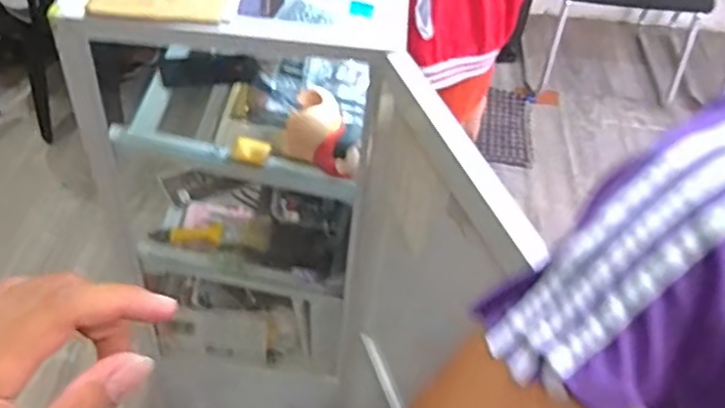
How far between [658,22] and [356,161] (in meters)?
2.055

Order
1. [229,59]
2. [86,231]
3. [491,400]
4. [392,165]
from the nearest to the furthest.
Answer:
[491,400], [392,165], [229,59], [86,231]

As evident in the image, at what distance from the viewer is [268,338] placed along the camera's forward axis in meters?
1.268

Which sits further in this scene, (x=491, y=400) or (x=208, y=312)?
(x=208, y=312)

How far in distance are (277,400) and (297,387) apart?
0.181ft

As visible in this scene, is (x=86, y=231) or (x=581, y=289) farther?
(x=86, y=231)

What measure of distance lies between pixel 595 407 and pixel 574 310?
0.191ft

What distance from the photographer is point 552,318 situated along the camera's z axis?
40.2 cm

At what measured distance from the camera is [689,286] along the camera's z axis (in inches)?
14.69

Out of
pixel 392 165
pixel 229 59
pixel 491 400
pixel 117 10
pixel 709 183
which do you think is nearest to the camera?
pixel 709 183

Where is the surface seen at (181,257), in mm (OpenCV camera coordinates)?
(-288, 83, 1081)

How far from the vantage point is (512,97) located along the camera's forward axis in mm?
2321

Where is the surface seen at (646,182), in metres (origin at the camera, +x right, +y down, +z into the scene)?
(0.155, -0.013, 0.388)

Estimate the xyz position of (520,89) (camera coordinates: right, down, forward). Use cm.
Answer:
(53.5, -39.6, 235.5)

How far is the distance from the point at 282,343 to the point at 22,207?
1017 mm

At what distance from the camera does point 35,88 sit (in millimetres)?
2055

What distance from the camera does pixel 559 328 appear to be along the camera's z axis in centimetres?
39.7

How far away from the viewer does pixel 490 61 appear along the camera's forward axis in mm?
1322

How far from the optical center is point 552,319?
1.318ft

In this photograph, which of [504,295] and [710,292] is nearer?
[710,292]

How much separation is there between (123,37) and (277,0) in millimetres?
380

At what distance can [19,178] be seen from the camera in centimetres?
192.7

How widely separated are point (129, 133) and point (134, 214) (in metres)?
1.131
